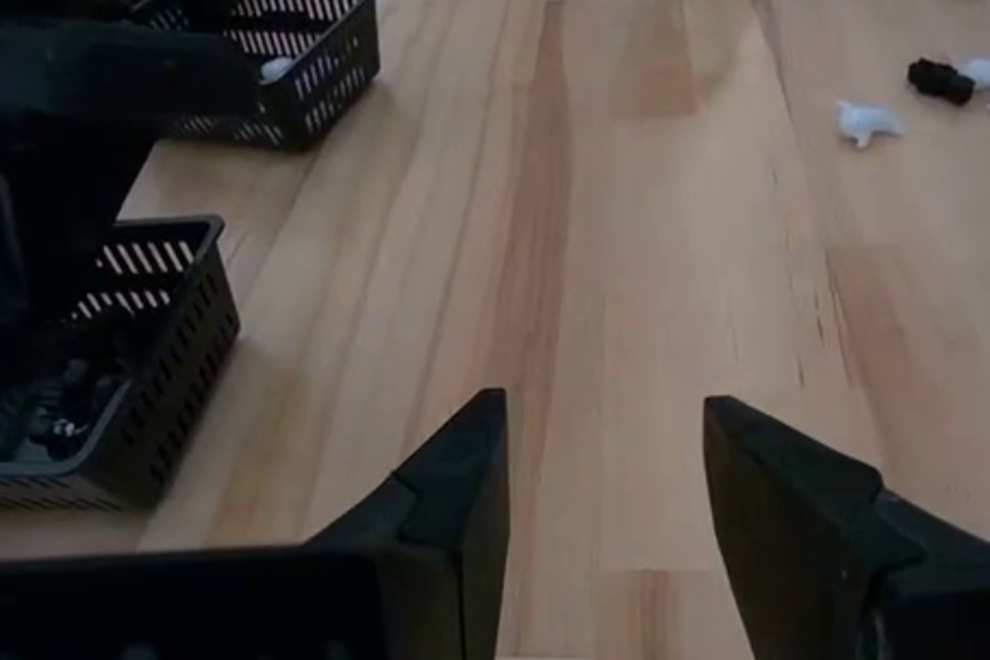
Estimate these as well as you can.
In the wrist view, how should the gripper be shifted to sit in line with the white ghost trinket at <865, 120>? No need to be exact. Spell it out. Thirteen centimetres right; two centimetres up.
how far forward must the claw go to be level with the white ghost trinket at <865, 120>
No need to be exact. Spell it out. Twenty-six centimetres.
